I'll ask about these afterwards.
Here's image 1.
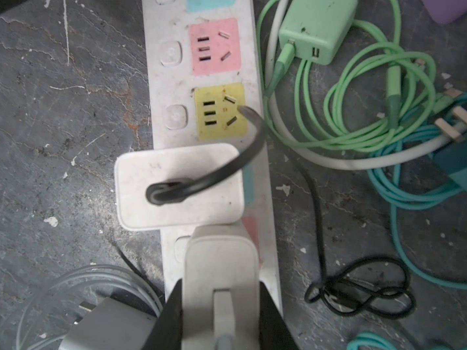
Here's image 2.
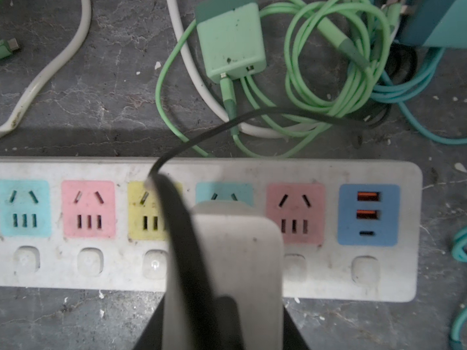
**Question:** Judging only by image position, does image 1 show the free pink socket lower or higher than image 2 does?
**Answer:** higher

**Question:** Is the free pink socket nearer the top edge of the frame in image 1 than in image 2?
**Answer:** yes

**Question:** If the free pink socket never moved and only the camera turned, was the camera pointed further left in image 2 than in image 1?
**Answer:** yes

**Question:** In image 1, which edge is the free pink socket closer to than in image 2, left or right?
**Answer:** left

